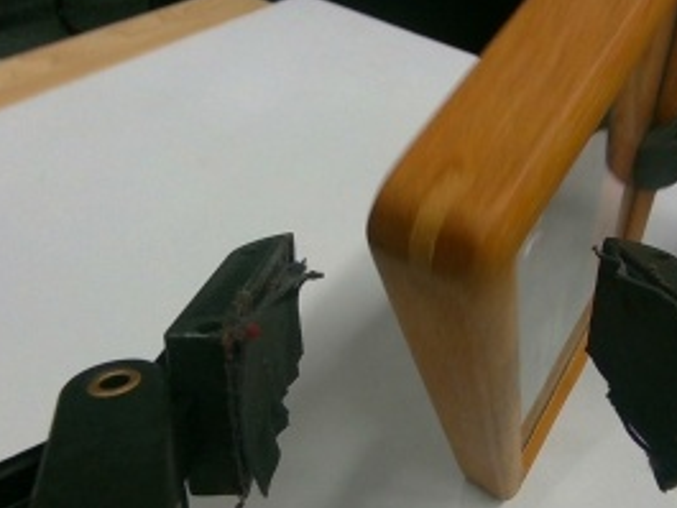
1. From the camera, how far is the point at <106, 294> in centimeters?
26.7
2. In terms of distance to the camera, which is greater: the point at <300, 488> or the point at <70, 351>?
point at <70, 351>
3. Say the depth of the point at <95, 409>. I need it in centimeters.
6.5
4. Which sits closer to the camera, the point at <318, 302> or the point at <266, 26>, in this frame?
point at <318, 302>
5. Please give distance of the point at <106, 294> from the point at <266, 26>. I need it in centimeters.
33.1
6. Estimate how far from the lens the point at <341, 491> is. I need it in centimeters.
20.7
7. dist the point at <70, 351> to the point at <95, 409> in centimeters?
20.0
